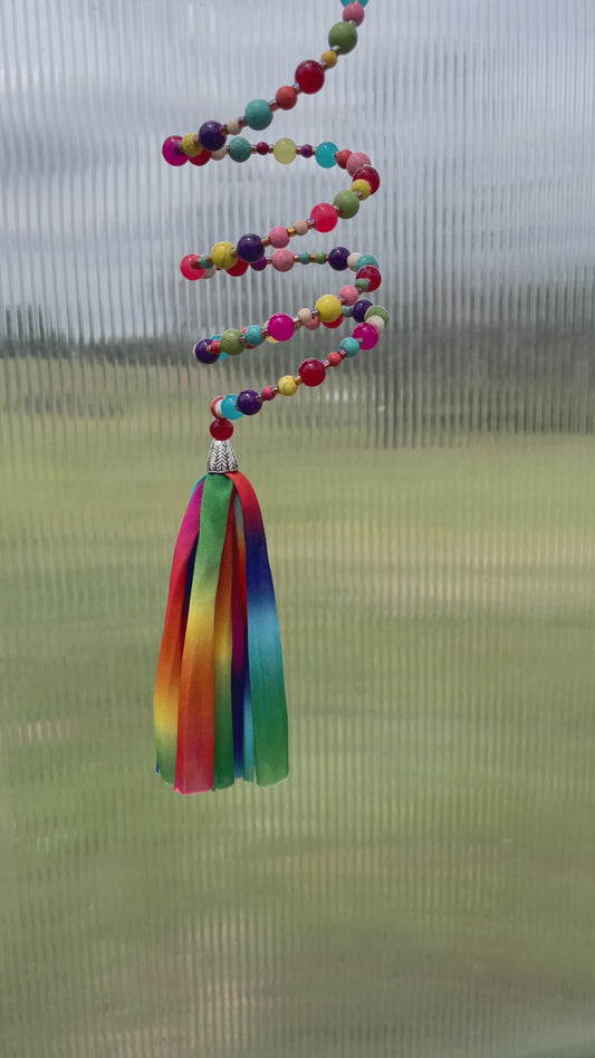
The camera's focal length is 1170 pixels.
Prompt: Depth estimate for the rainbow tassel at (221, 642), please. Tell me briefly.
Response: Relative to the camera, the rainbow tassel at (221, 642) sits at a depth of 41.6 centimetres.

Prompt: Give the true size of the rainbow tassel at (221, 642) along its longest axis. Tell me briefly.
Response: End to end, the rainbow tassel at (221, 642) spans about 12.3 centimetres.

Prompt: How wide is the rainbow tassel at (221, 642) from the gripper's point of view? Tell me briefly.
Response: From the image, the width of the rainbow tassel at (221, 642) is estimated at 4.1 centimetres.

